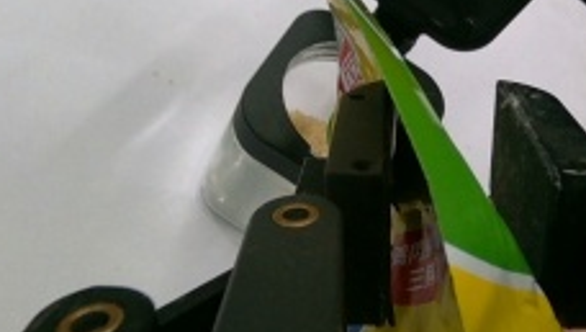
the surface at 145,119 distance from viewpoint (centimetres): 28
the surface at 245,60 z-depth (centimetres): 31
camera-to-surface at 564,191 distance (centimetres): 7
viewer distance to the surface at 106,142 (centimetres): 27
